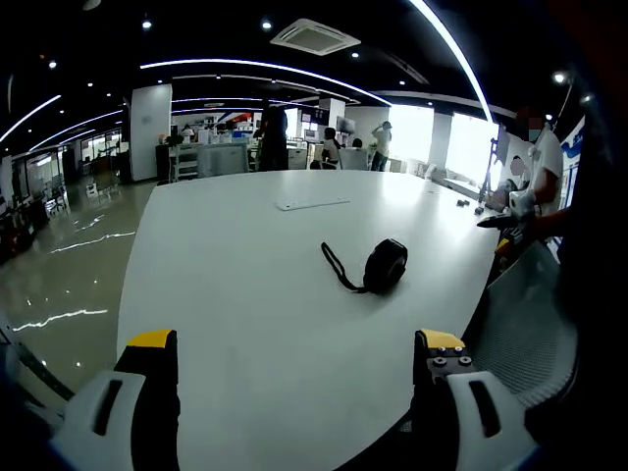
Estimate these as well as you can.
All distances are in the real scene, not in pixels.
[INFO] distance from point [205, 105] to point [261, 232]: 274.3 in
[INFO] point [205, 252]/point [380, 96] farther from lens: point [380, 96]
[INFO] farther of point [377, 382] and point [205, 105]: point [205, 105]
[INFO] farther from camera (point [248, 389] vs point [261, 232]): point [261, 232]
